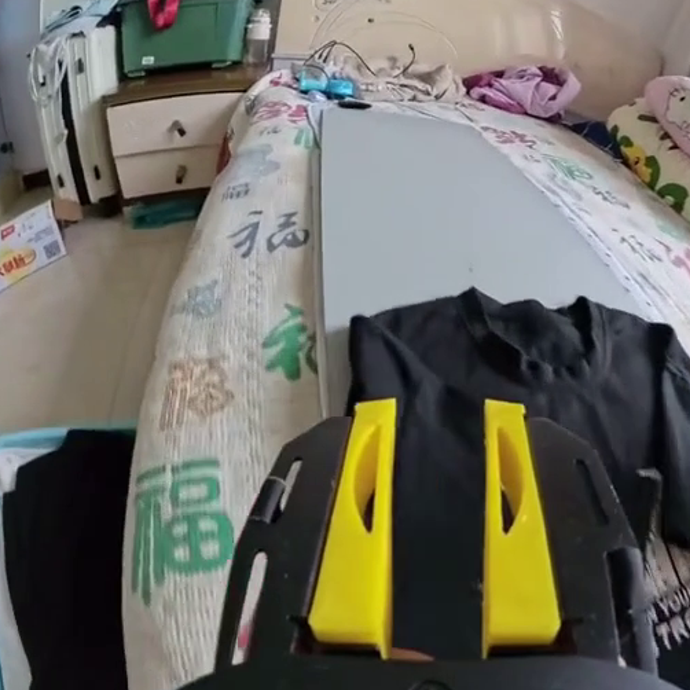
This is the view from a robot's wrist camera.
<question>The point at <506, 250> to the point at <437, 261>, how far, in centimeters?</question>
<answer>about 13.1 cm</answer>
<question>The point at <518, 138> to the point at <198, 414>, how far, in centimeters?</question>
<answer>about 129.9 cm</answer>
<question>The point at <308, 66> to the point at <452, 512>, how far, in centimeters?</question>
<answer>about 152.4 cm</answer>
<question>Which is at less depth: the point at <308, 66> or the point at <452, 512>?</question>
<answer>the point at <452, 512></answer>
